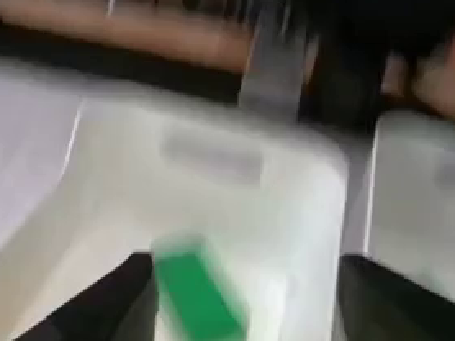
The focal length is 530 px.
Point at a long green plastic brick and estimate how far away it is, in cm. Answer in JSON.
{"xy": [208, 318], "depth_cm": 26.2}
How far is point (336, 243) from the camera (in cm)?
22.5
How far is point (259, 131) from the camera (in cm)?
27.9
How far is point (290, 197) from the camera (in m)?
0.28
